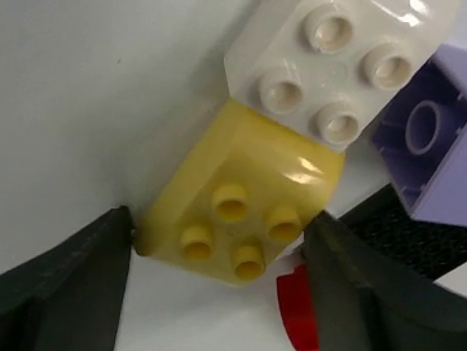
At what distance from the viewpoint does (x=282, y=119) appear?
11.3cm

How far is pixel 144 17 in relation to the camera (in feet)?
0.365

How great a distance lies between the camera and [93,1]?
0.354ft

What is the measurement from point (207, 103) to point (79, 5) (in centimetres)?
3.8

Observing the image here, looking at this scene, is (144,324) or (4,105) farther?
(144,324)

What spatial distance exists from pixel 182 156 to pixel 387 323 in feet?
0.263

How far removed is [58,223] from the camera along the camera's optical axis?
0.149m

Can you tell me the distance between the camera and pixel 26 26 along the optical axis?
110 millimetres

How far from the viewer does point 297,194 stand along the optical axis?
0.122 m

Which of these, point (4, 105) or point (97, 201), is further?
point (97, 201)

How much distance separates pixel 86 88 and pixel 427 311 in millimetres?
89

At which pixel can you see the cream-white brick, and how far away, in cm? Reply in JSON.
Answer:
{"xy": [345, 13], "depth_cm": 9.5}

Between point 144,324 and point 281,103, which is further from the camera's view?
point 144,324

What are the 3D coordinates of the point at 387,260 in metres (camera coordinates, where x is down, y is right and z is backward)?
(0.017, 0.031, -0.101)

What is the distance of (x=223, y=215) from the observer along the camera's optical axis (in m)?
0.128

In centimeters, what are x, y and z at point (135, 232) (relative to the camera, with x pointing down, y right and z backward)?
(1.7, -2.9, -15.2)

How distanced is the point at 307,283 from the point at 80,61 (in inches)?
3.35

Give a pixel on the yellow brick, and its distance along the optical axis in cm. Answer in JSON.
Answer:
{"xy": [234, 189], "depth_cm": 12.2}

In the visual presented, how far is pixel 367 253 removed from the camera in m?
0.105
